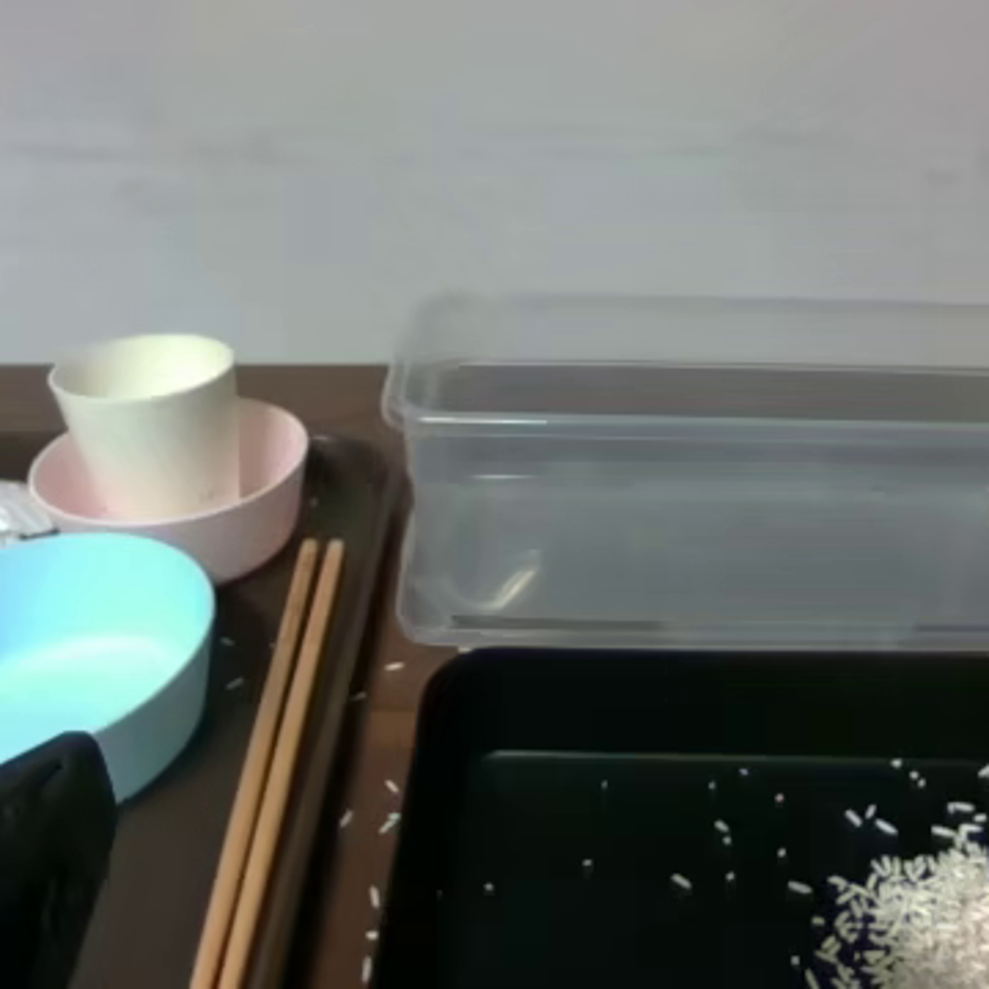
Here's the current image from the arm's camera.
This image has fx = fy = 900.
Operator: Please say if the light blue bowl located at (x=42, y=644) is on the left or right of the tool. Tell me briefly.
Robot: Hmm, left.
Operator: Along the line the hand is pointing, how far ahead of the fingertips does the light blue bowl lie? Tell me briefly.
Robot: About 0.214 m.
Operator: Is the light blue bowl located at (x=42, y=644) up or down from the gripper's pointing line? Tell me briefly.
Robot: It's down in the gripper's frame.
